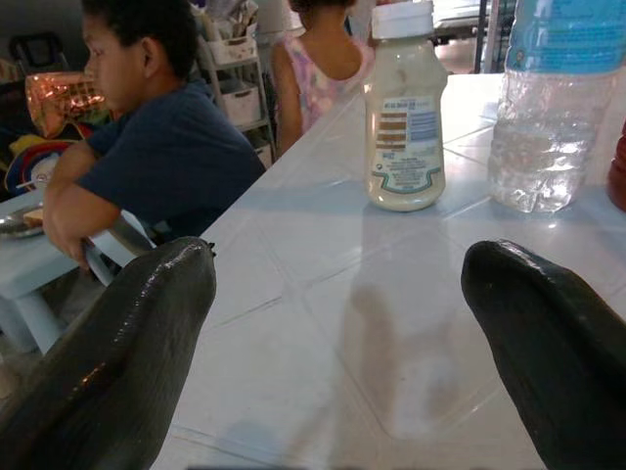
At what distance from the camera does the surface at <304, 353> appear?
195 millimeters
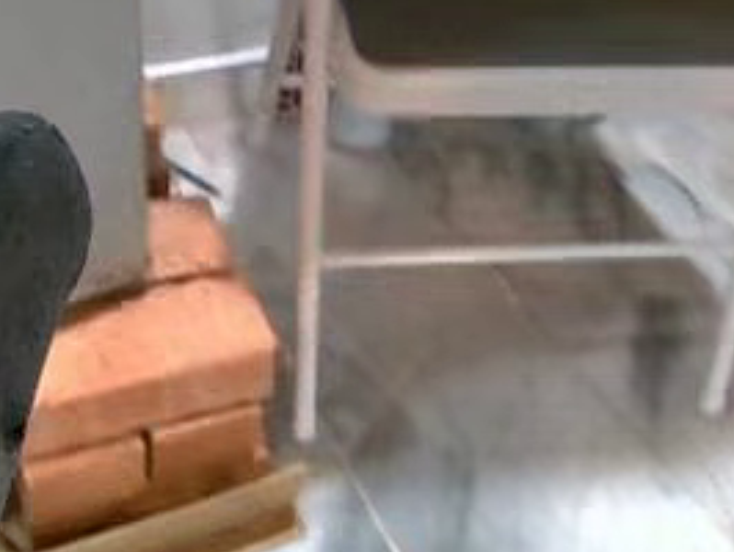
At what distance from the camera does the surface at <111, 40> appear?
715 millimeters
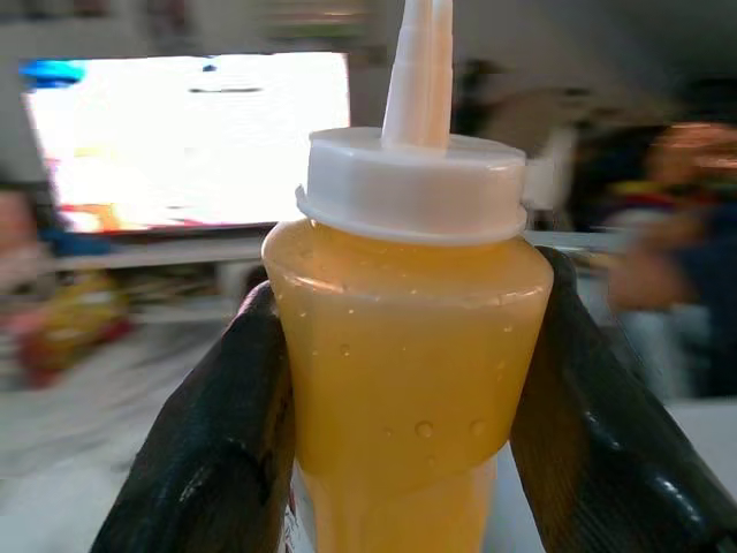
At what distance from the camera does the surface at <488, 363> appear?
65 millimeters
